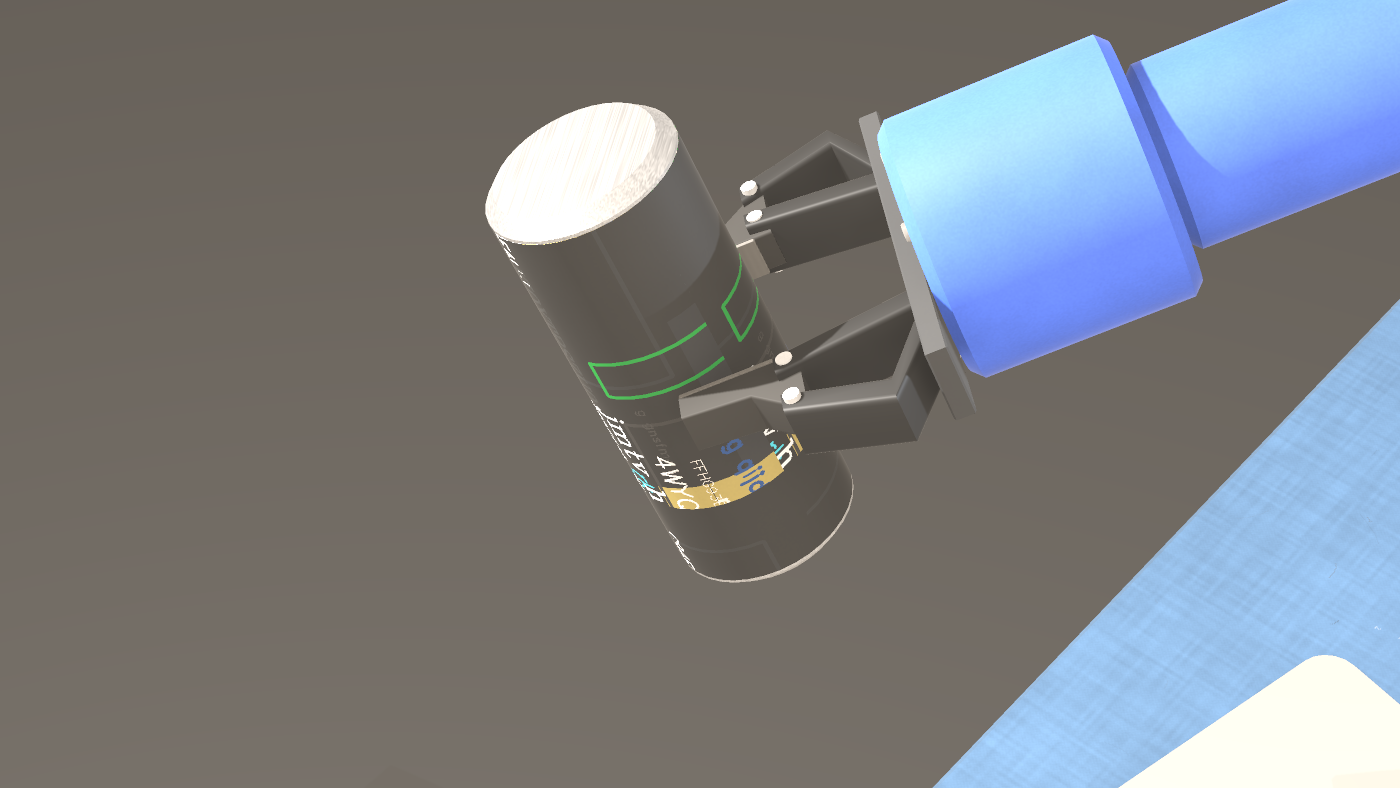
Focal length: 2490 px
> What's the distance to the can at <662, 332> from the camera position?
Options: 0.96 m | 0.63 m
0.63 m
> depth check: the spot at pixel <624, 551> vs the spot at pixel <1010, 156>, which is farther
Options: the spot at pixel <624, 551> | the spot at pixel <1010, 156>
the spot at pixel <624, 551>
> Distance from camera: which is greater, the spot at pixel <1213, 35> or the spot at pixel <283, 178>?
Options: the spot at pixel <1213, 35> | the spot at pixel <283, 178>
the spot at pixel <283, 178>
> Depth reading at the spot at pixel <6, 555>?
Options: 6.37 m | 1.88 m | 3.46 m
1.88 m
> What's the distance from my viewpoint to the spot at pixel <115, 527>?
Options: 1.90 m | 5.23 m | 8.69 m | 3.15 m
1.90 m
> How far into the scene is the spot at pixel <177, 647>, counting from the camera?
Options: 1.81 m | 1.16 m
1.81 m
